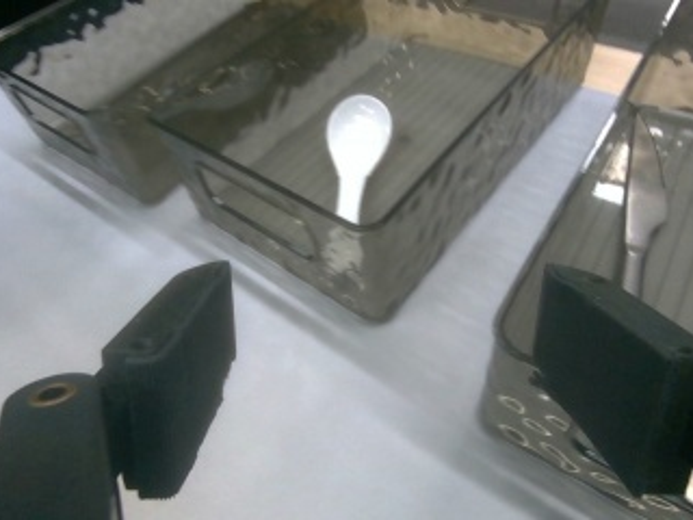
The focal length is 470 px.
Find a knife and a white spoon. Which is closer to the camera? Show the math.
Knife: at (646, 198), depth: about 26.8 cm
White spoon: at (360, 126), depth: about 31.0 cm
Comparison: 26.8 < 31.0
Answer: knife
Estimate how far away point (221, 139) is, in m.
0.30
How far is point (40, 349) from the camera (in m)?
0.26
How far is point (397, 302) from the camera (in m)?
0.24
